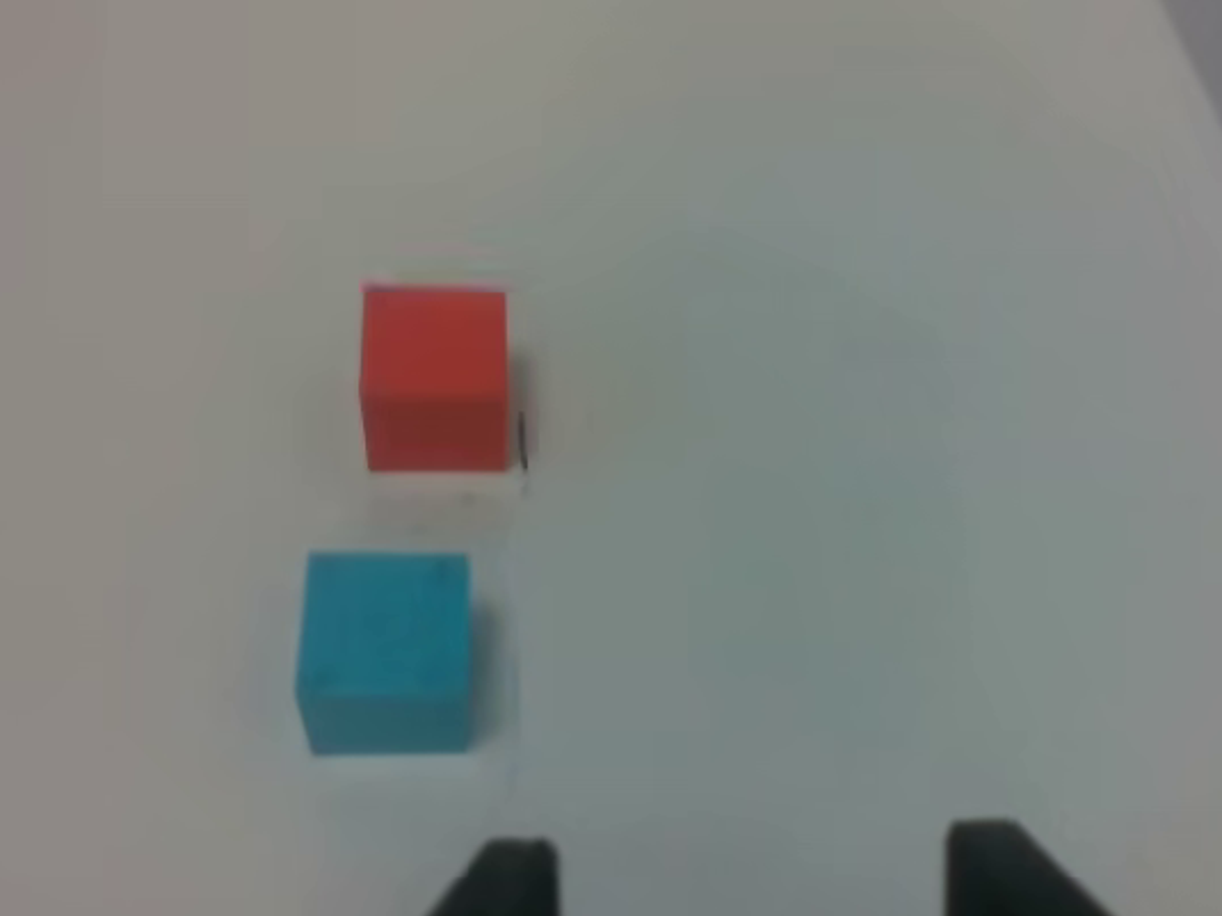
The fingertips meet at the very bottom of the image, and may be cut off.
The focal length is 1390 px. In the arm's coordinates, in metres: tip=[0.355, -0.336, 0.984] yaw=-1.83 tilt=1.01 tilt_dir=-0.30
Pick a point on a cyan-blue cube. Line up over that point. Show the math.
Cyan-blue cube: pixel (384, 617)
Spot straight below the gripper: below the picture
Offset right in the picture ~ -0.058 m
Offset up in the picture ~ 0.140 m
Picture right, in the arm's axes = (cos(yaw), sin(yaw)) = (cos(-1.83), sin(-1.83)) = (-0.256, -0.967)
Picture up, in the arm's axes = (-sin(yaw), cos(yaw)) = (0.967, -0.256)
Move = offset right * picture right + offset up * picture up = -0.058 * (-0.256, -0.967) + 0.140 * (0.967, -0.256) = (0.150, 0.020) m
New position = tip + move = (0.355, -0.336) + (0.150, 0.020) = (0.505, -0.316) m
Length of the move = sqrt(0.150**2 + 0.020**2) = 0.151 m
Lined up already (within 0.02 m)? 0.151 >= 0.02, so no
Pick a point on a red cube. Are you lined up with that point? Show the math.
Red cube: pixel (437, 343)
Spot straight below the gripper: below the picture
Offset right in the picture ~ -0.053 m
Offset up in the picture ~ 0.228 m
Picture right, in the arm's axes = (cos(yaw), sin(yaw)) = (cos(-1.83), sin(-1.83)) = (-0.256, -0.967)
Picture up, in the arm's axes = (-sin(yaw), cos(yaw)) = (0.967, -0.256)
Move = offset right * picture right + offset up * picture up = -0.053 * (-0.256, -0.967) + 0.228 * (0.967, -0.256) = (0.234, -0.007) m
New position = tip + move = (0.355, -0.336) + (0.234, -0.007) = (0.589, -0.343) m
Length of the move = sqrt(0.234**2 + (-0.007)**2) = 0.234 m
Lined up (within 0.02 m)? 0.234 >= 0.02, so no
